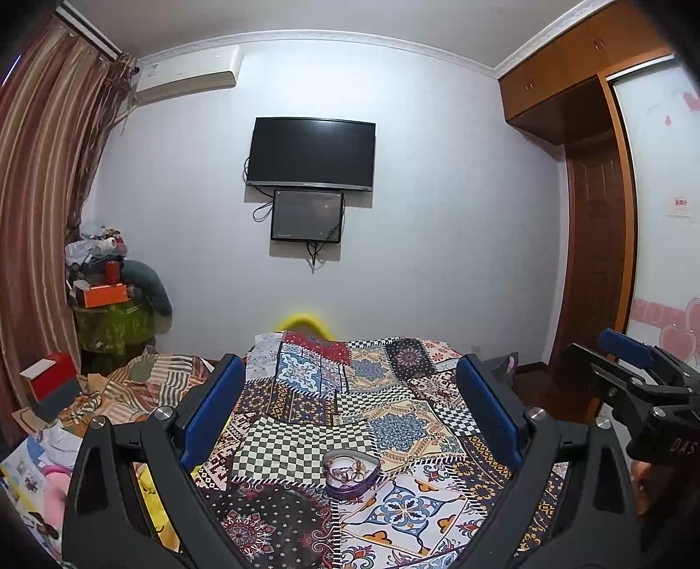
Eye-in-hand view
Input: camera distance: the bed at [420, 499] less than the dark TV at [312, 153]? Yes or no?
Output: yes
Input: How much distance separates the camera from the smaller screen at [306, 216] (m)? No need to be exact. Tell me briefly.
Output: Approximately 1.4 m.
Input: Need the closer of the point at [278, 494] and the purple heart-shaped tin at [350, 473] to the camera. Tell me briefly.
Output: The point at [278, 494].
